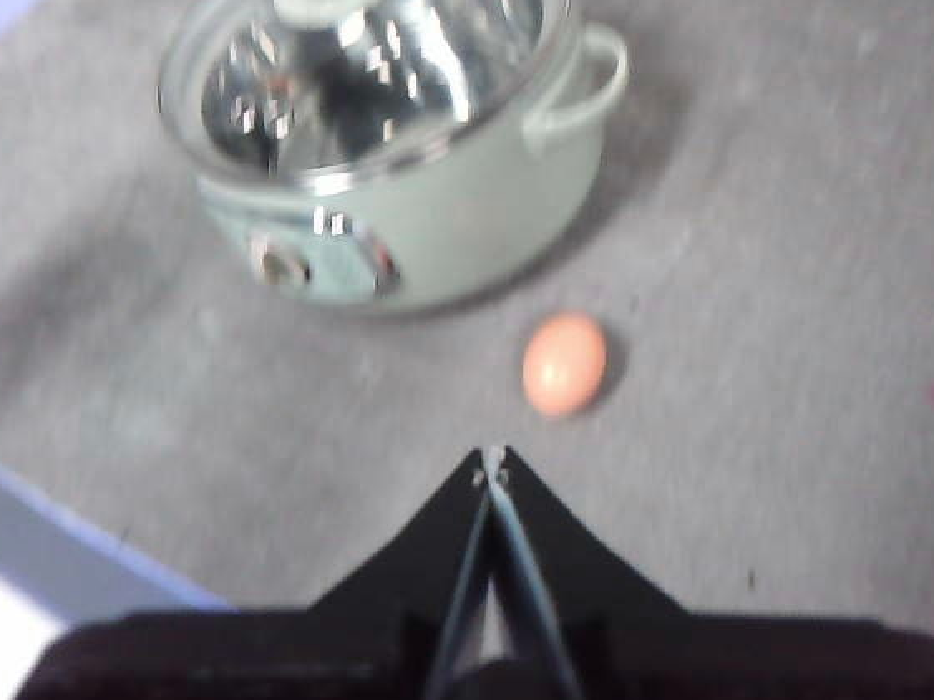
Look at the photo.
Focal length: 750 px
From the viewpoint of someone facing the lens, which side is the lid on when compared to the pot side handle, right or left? right
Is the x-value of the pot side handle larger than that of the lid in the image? yes
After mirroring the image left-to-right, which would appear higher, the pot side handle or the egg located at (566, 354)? the pot side handle
